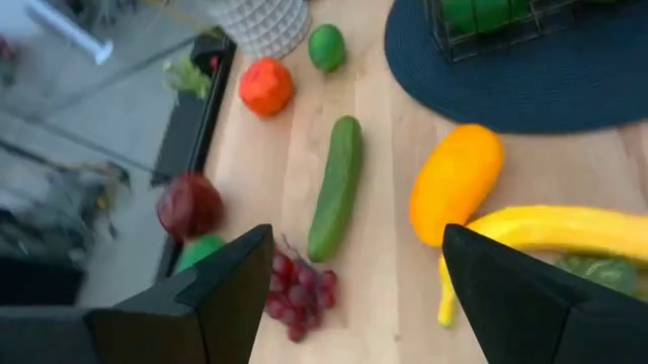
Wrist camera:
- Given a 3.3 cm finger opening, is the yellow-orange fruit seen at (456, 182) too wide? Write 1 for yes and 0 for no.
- 1
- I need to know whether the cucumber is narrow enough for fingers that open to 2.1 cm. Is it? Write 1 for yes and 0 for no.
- 0
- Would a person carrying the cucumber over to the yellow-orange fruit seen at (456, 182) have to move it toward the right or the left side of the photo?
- Right
